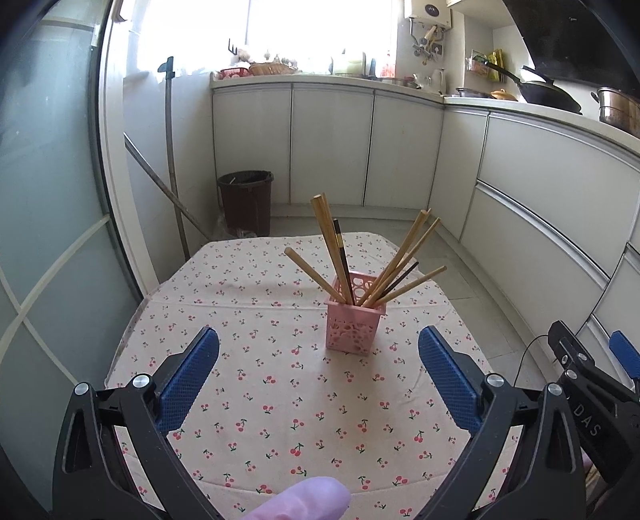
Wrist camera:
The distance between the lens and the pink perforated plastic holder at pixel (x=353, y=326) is 32 centimetres.
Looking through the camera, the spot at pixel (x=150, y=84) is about 45 centimetres away.
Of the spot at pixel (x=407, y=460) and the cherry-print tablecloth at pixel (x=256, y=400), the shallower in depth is the spot at pixel (x=407, y=460).
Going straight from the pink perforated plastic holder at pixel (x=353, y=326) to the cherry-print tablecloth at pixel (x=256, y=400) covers 16 centimetres.
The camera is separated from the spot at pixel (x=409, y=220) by 140 centimetres.
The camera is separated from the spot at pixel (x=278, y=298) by 44 centimetres.
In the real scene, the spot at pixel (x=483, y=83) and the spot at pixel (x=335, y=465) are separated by 196 centimetres, point to point.
